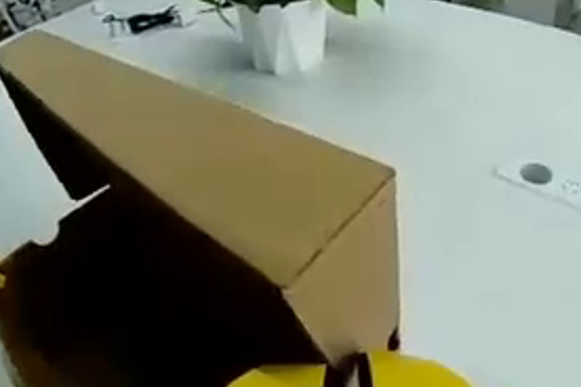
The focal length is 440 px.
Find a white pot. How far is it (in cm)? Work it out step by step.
Location: (283, 34)
Endpoints: (245, 43), (323, 34)
Span in the image = √((323 − 245)² + (43 − 34)²) = 79 px
Real span ≈ 13.1 cm
Depth = focal length × real span ÷ span in the image = 440 × 13.1 ÷ 79 = 73.0 cm
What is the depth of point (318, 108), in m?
0.634
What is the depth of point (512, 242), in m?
0.405
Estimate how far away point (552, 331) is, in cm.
32.0
